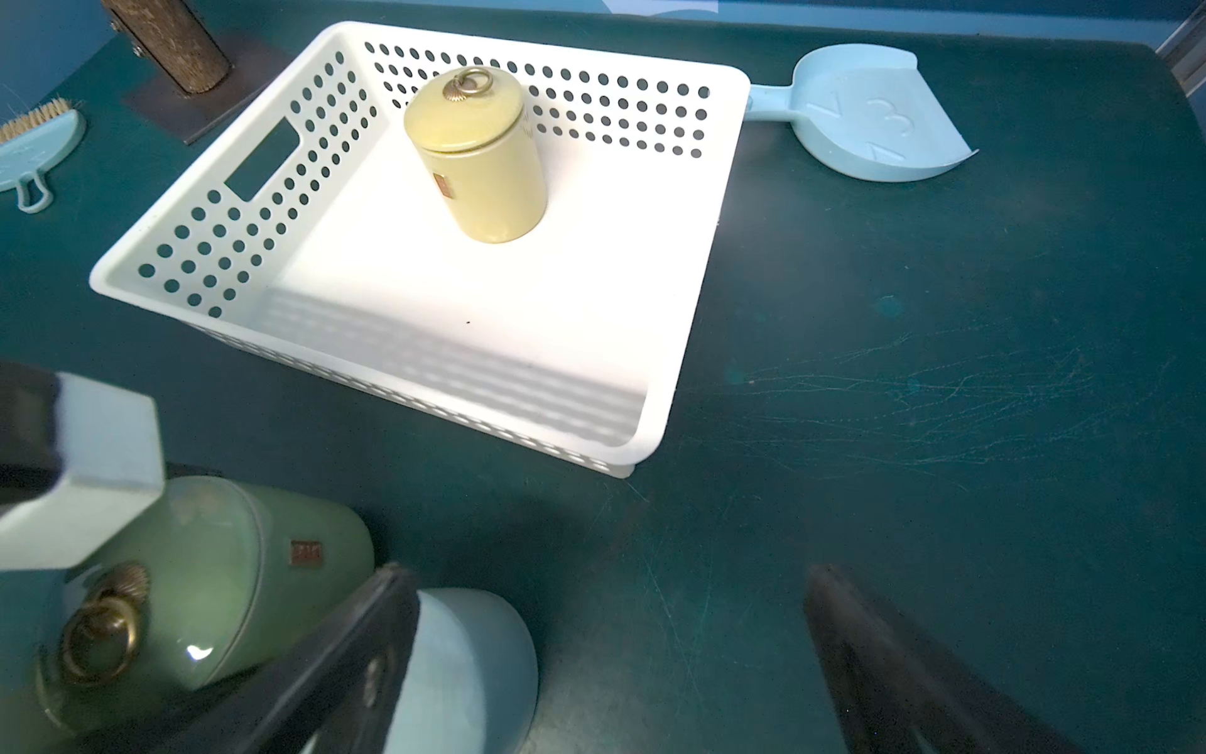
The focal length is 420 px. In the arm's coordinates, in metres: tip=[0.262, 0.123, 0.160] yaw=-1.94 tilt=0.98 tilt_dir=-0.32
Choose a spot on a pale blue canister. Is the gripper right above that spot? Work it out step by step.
Pale blue canister: at (456, 659)
Spot straight below the gripper: (625, 611)
Gap right in the image ≈ -0.058 m
Gap up in the image ≈ -0.015 m
Image right, in the arm's axes = (cos(yaw), sin(yaw)) = (cos(-1.94), sin(-1.94)) = (-0.361, -0.933)
Image up, in the arm's axes = (-sin(yaw), cos(yaw)) = (0.933, -0.361)
Move = gap right × image right + gap up × image up = -0.058 × (-0.361, -0.933) + (-0.015) × (0.933, -0.361) = (0.007, 0.060) m
Goal = tip + move = (0.262, 0.123) + (0.007, 0.060) = (0.269, 0.183) m
Length of the move = √(0.007² + 0.060²) = 0.060 m
Lined up (within 0.02 m)? 0.060 ≥ 0.02, so no
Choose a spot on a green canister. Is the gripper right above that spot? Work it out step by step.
Green canister: at (214, 580)
Spot straight below the gripper: (625, 611)
Gap right in the image ≈ -0.154 m
Gap up in the image ≈ 0.008 m
Image right, in the arm's axes = (cos(yaw), sin(yaw)) = (cos(-1.94), sin(-1.94)) = (-0.361, -0.933)
Image up, in the arm's axes = (-sin(yaw), cos(yaw)) = (0.933, -0.361)
Move = gap right × image right + gap up × image up = -0.154 × (-0.361, -0.933) + 0.008 × (0.933, -0.361) = (0.063, 0.141) m
Goal = tip + move = (0.262, 0.123) + (0.063, 0.141) = (0.325, 0.264) m
Length of the move = √(0.063² + 0.141²) = 0.154 m
Lined up (within 0.02 m)? 0.154 ≥ 0.02, so no
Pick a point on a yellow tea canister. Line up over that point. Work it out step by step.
Yellow tea canister: at (478, 156)
Spot straight below the gripper: (625, 611)
Gap right in the image ≈ -0.086 m
Gap up in the image ≈ 0.236 m
Image right, in the arm's axes = (cos(yaw), sin(yaw)) = (cos(-1.94), sin(-1.94)) = (-0.361, -0.933)
Image up, in the arm's axes = (-sin(yaw), cos(yaw)) = (0.933, -0.361)
Move = gap right × image right + gap up × image up = -0.086 × (-0.361, -0.933) + 0.236 × (0.933, -0.361) = (0.251, -0.005) m
Goal = tip + move = (0.262, 0.123) + (0.251, -0.005) = (0.513, 0.118) m
Length of the move = √(0.251² + (-0.005)²) = 0.251 m
Lined up before moving (within 0.02 m)? 0.251 ≥ 0.02, so no
